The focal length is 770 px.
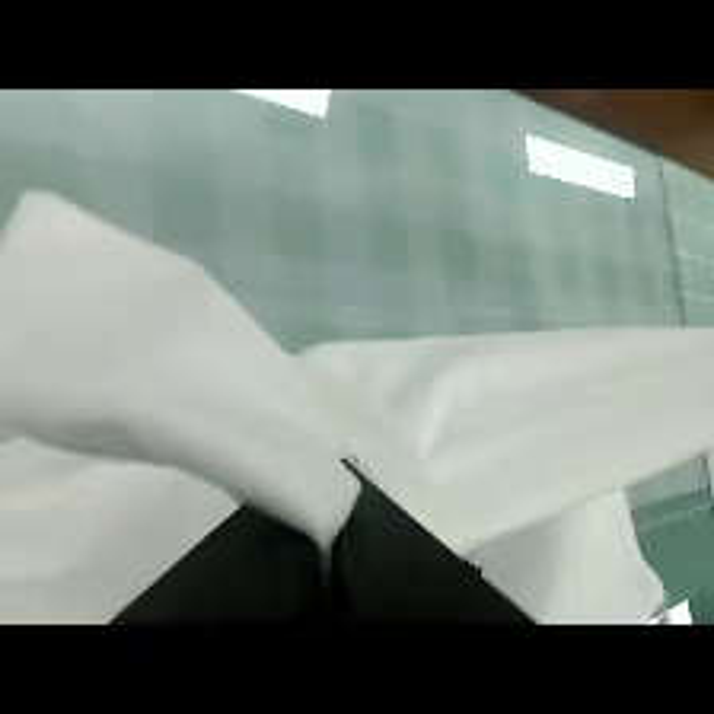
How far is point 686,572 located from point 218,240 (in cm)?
58.3

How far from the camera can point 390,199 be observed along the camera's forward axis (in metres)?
0.513

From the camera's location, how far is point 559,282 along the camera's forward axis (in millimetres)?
645

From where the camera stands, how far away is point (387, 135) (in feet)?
1.700

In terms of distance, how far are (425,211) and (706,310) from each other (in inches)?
18.79

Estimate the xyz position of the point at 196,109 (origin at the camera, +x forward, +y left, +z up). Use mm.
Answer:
(408, 73, 139)

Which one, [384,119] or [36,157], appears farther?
[384,119]

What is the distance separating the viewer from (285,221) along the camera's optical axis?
0.444 m

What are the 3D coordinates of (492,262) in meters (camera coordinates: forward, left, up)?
(0.583, -0.121, 0.081)

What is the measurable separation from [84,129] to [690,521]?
668mm

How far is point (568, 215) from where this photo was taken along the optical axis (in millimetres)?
675

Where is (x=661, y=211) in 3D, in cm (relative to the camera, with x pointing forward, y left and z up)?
(81.3, -34.9, 16.7)

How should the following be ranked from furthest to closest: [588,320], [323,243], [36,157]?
[588,320], [323,243], [36,157]

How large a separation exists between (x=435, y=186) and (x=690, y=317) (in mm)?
420

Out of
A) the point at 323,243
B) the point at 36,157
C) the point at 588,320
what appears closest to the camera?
the point at 36,157

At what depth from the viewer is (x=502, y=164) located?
612 mm

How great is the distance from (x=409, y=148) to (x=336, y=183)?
0.276 ft

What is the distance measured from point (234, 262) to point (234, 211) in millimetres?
29

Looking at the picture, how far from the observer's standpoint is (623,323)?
71.8cm

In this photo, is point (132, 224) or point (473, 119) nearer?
point (132, 224)

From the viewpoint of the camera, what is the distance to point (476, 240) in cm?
57.4

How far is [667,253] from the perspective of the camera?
809mm
